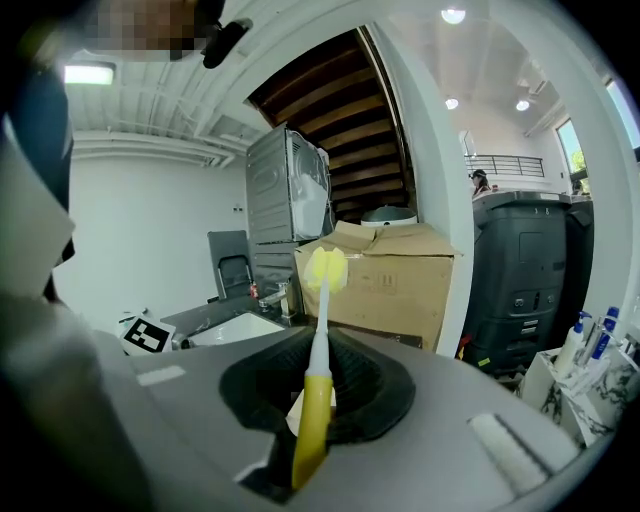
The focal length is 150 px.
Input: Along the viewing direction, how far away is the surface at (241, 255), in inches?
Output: 89.6
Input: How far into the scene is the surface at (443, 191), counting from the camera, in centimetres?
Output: 47.4
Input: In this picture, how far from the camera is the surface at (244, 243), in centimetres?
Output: 234.0
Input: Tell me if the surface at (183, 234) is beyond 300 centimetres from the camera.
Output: No
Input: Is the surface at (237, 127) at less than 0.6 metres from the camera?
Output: No
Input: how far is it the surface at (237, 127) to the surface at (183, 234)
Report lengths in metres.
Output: 1.620
